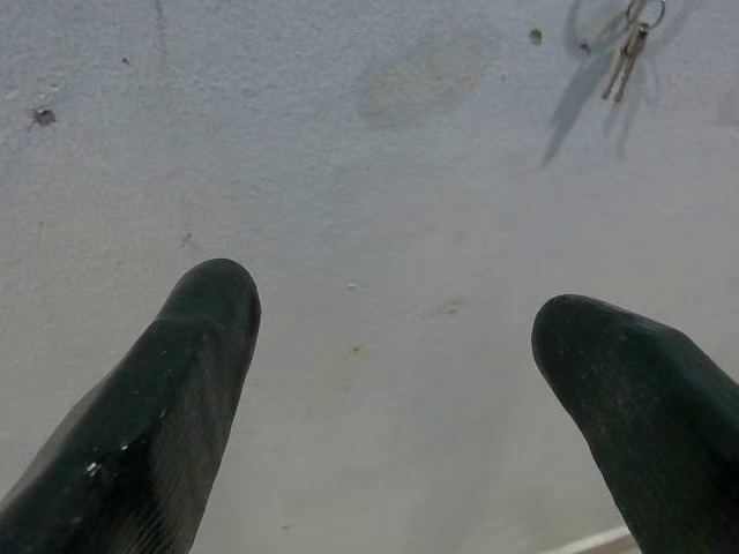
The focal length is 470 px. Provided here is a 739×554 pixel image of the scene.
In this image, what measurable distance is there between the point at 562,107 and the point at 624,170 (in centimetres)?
7.7

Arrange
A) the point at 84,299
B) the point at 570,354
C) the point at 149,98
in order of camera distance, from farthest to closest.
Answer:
1. the point at 84,299
2. the point at 149,98
3. the point at 570,354

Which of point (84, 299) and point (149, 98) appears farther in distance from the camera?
point (84, 299)

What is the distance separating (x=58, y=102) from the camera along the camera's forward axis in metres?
0.197

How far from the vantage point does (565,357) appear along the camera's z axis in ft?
0.309

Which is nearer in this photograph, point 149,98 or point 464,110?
point 149,98

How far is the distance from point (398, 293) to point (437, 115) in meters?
0.120

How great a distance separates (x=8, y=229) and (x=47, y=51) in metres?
0.086

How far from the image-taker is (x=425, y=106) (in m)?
0.249

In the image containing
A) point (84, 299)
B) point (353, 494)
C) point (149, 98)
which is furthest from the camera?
point (353, 494)

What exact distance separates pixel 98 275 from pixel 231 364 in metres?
0.203

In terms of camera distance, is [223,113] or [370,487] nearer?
[223,113]

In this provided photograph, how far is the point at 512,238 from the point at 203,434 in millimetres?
282

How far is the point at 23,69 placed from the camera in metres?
0.188

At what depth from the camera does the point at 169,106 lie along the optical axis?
211 millimetres

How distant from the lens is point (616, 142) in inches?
11.83

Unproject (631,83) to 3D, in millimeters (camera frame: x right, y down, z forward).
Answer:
(154, -115, 278)

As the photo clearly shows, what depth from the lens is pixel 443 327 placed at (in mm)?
353

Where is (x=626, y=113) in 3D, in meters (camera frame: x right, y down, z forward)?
(0.158, -0.101, 0.290)

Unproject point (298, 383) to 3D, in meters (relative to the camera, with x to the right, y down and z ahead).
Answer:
(-0.054, 0.078, 0.341)

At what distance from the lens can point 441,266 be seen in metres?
0.317

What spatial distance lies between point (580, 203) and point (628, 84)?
0.078m

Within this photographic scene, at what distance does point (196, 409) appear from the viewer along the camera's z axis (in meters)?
0.068
